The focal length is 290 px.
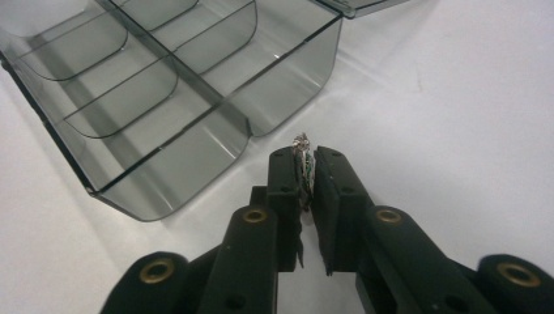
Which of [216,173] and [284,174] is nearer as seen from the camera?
[284,174]

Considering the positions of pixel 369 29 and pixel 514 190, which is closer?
pixel 514 190

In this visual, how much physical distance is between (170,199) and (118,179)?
0.040 m

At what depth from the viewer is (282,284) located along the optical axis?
115mm

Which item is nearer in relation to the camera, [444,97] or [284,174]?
[284,174]

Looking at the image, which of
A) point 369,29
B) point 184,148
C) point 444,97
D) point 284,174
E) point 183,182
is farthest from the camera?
point 369,29

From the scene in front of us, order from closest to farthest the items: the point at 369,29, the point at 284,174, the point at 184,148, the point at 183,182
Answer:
the point at 284,174 < the point at 184,148 < the point at 183,182 < the point at 369,29

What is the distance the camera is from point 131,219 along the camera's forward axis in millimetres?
131

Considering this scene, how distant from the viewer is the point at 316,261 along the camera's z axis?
0.388 ft

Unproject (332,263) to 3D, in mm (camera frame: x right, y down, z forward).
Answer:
(15, 29, 78)

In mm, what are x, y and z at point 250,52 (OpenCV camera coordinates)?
(-17, -65, 178)

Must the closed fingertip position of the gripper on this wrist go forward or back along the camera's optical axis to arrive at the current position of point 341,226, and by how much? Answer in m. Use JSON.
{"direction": "back", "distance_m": 0.038}

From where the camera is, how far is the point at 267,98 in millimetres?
133

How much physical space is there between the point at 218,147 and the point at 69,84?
0.113 meters

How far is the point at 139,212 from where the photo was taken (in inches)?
4.62

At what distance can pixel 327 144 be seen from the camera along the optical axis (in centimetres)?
14.4

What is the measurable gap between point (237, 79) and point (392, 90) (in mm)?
89

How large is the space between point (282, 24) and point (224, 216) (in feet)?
0.441

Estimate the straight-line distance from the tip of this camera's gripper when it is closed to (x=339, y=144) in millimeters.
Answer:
41

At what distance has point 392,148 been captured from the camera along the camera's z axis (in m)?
0.141

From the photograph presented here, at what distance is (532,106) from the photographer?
0.148 meters

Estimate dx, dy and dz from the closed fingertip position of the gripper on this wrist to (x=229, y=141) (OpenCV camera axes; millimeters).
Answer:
(-32, -14, 28)

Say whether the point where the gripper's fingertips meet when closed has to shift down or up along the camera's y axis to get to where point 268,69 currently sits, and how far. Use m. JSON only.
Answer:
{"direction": "up", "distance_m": 0.042}

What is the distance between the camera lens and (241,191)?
13.4 cm

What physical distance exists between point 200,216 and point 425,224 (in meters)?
0.099

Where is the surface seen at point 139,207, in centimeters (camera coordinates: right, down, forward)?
(-5.5, 2.0, 11.4)

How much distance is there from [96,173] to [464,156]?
18.2 cm
